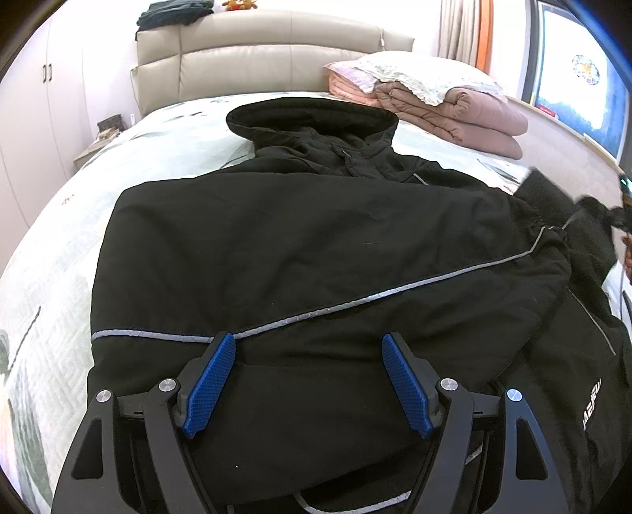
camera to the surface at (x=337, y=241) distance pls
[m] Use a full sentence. From the lens, the surface at (x=337, y=241) is about 0.148 metres away.
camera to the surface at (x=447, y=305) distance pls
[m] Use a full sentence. From the lens, the surface at (x=447, y=305) is about 0.128 metres away.
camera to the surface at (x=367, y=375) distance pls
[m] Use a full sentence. From the lens, the surface at (x=367, y=375) is about 0.106 metres away.
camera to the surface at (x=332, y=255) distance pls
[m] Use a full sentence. From the lens, the surface at (x=332, y=255) is about 0.142 metres away.
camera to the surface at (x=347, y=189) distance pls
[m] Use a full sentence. From the lens, the surface at (x=347, y=189) is about 0.175 metres away.
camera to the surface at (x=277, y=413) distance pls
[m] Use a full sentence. From the lens, the surface at (x=277, y=413) is about 0.087 metres away.
